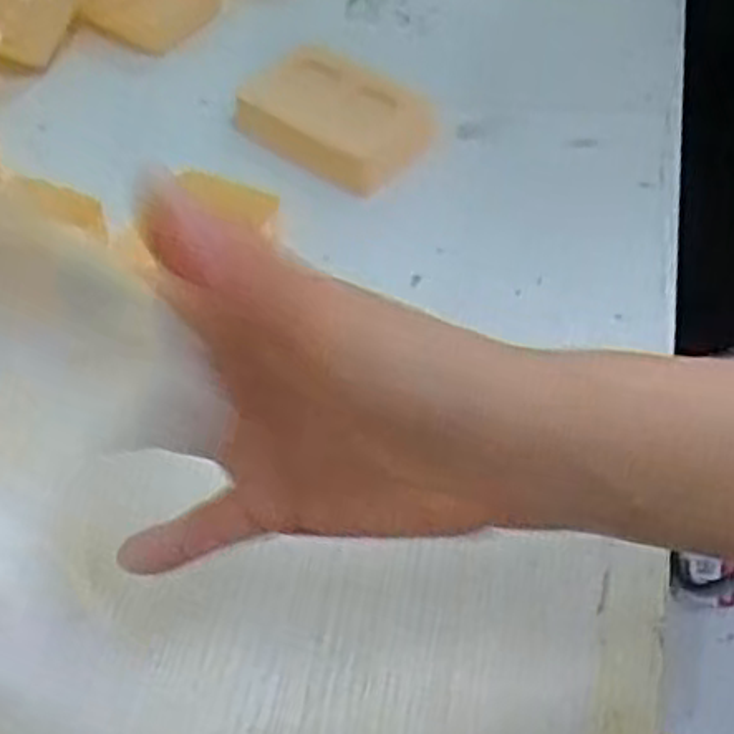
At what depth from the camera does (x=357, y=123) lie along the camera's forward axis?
1.850 ft

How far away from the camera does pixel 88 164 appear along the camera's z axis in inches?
23.60

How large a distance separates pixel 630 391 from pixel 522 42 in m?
0.402

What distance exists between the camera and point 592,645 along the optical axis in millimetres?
385

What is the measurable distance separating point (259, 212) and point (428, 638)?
0.782ft

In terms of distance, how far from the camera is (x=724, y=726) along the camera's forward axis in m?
1.065

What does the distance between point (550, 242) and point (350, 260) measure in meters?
0.099

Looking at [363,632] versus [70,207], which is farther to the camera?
[70,207]

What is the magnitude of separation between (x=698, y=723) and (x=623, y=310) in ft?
2.446

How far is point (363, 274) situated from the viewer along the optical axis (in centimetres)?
52.0

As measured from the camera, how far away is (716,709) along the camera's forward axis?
3.510ft

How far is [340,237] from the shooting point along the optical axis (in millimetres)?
525

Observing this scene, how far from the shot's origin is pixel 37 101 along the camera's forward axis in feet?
2.098

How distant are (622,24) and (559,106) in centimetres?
7.5

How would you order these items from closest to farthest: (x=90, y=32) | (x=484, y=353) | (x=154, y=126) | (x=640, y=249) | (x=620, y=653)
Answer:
1. (x=484, y=353)
2. (x=620, y=653)
3. (x=640, y=249)
4. (x=154, y=126)
5. (x=90, y=32)

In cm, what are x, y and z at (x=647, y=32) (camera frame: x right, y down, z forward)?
(16.0, -18.7, 61.3)

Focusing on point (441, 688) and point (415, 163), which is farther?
point (415, 163)

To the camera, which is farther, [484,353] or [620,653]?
[620,653]

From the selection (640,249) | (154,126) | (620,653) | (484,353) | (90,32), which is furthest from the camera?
(90,32)

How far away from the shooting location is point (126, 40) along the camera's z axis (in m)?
0.677

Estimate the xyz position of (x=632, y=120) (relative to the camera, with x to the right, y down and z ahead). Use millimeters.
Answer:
(141, -129, 567)

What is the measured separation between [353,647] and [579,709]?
0.292 ft

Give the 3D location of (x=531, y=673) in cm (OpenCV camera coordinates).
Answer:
(6.2, 11.7, 38.3)
